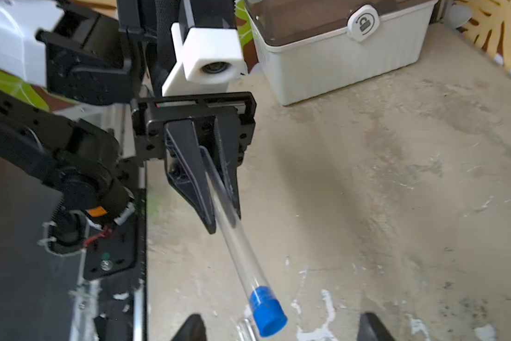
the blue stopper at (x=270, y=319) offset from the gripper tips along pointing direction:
4.4 centimeters
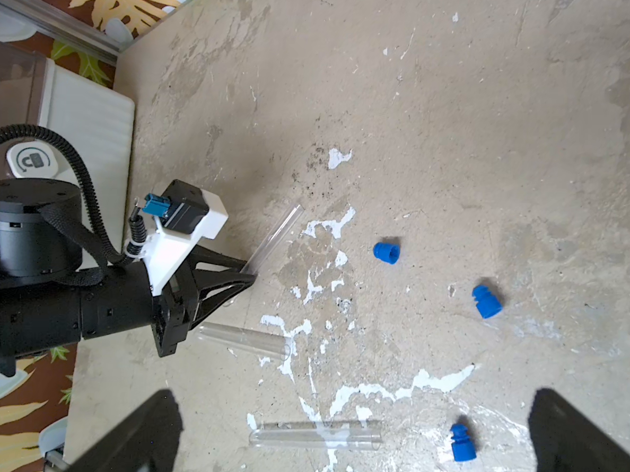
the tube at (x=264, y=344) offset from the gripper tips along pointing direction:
21.8 centimeters
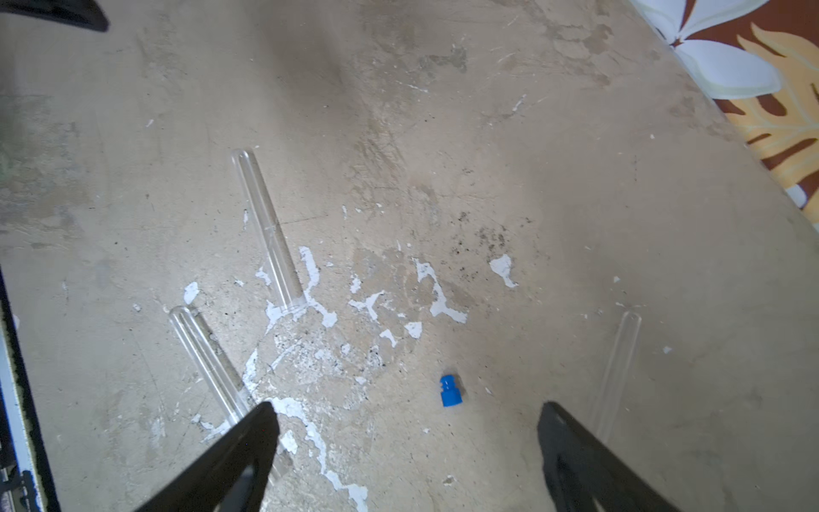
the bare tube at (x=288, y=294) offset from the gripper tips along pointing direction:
14.4 centimeters
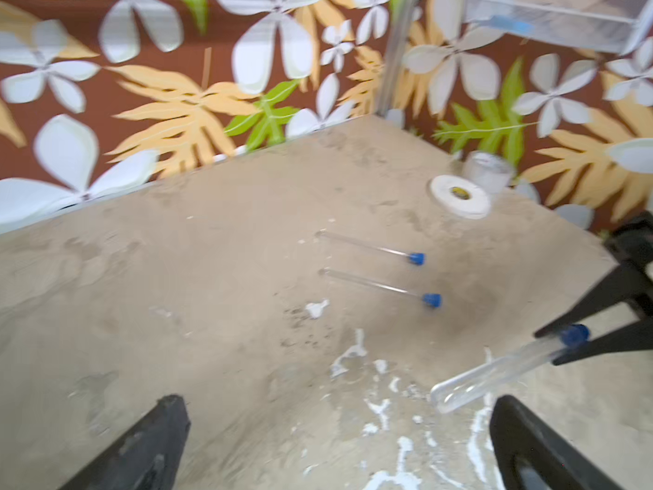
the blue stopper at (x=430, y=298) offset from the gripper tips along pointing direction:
27.5 centimeters
